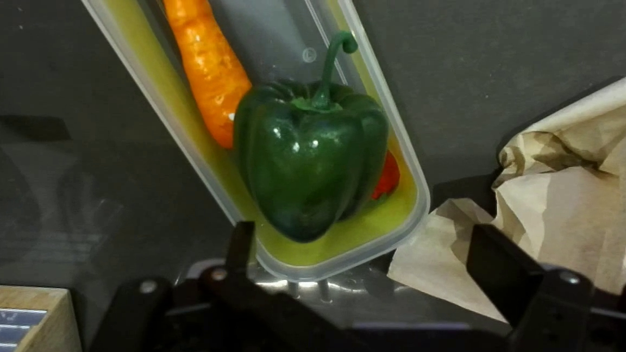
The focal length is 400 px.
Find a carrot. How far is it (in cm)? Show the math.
Location: (217, 76)
Endpoints: (187, 78), (237, 57)
Apparent size = √((237 - 187)² + (78 - 57)²) = 54 px
True size ≈ 3.1 cm
Depth = focal length · true size / apparent size = 400 · 3.1 / 54 = 23.0 cm
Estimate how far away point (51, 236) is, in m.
0.325
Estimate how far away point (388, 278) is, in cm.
34.2
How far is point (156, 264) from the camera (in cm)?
33.6
